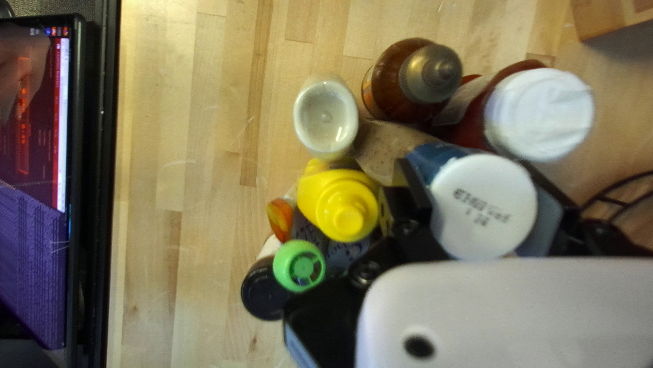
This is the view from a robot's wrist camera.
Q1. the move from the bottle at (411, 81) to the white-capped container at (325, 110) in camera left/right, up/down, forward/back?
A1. Left 47 millimetres, down 12 millimetres and forward 19 millimetres.

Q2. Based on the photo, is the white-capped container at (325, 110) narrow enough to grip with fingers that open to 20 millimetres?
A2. No.

